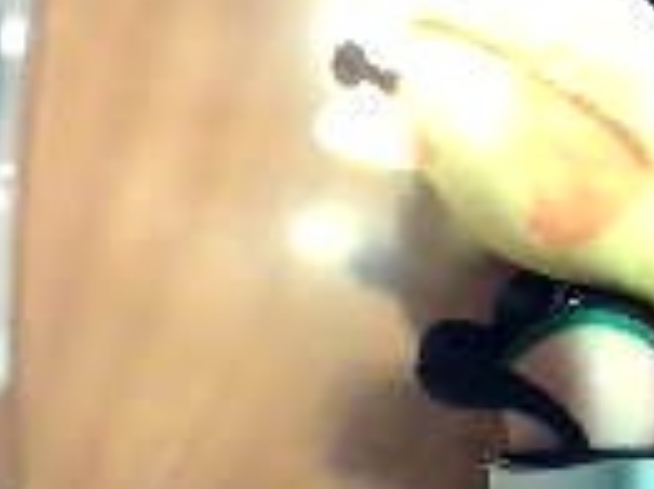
**how much farther is the surface at <147, 296> compared to the surface at <272, 2>
(Unit: cm) Just the number.**
2.4

**how much farther is the surface at <12, 331> compared to the surface at <381, 182>
(Unit: cm) Just the number.**
4.4

**how much farther is the surface at <157, 451> compared to the surface at <212, 2>
(Unit: cm) Just the number.**
2.6

**Please estimate how far the surface at <177, 217> lies from the surface at <12, 331>. (Unit: cm) Just the number.**
15.5

**Report the depth value at the surface at <177, 217>. (Unit: cm) Just the number.**
16.7

**How far apart, point to point, are the surface at <147, 296> and the surface at <212, 2>? (Unit: cm) Just the number.**
14.6

